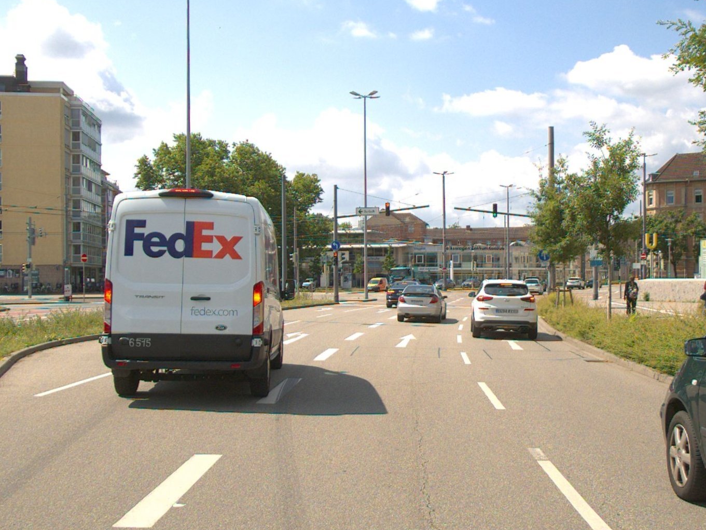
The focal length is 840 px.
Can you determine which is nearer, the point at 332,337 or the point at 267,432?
the point at 267,432

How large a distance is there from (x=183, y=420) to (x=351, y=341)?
12.5 metres

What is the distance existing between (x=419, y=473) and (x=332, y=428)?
221 centimetres

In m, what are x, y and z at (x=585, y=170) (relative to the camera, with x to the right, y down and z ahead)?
(6.05, -2.34, 21.63)

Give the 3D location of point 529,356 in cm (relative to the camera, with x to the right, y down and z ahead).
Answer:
(382, 188, 1792)

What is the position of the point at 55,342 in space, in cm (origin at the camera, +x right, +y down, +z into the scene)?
(-649, 162, 1847)

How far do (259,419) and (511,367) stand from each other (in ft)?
23.6

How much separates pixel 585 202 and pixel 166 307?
45.4 ft

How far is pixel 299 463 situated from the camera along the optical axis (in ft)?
23.6

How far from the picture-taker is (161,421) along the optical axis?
30.1ft

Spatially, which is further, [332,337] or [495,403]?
[332,337]

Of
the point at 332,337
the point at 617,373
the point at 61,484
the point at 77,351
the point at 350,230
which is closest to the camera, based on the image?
the point at 61,484

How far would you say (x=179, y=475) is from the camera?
6.61 metres

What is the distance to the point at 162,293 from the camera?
9859mm

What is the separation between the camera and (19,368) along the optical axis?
1431 centimetres

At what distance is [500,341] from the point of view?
2200cm

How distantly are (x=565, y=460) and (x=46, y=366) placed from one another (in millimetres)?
10268

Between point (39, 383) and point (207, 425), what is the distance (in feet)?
14.8

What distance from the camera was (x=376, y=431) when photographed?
346 inches

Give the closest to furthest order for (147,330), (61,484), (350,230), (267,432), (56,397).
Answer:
(61,484)
(267,432)
(147,330)
(56,397)
(350,230)

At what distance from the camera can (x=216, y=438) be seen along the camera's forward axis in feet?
27.1

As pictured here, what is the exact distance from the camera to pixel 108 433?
8.44m
